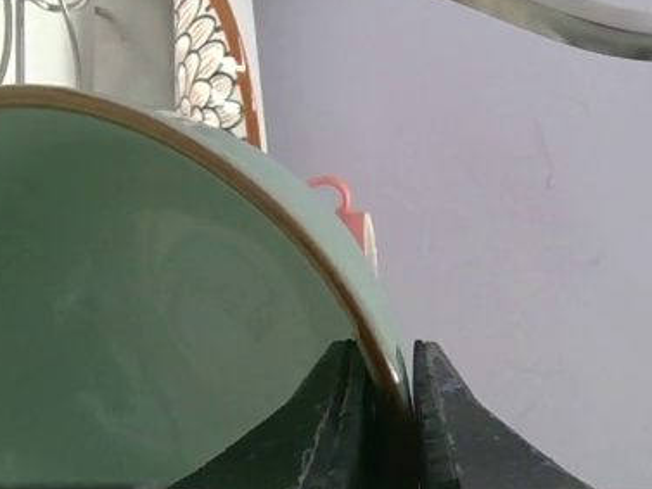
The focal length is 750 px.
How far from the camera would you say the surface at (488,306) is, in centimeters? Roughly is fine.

80 cm

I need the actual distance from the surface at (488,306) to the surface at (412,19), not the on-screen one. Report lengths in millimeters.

320 mm

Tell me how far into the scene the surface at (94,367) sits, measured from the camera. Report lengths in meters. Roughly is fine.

0.18 m

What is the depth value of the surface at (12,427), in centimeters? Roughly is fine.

18 cm

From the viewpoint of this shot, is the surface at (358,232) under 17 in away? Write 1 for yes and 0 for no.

0

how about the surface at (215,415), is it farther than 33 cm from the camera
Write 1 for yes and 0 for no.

0

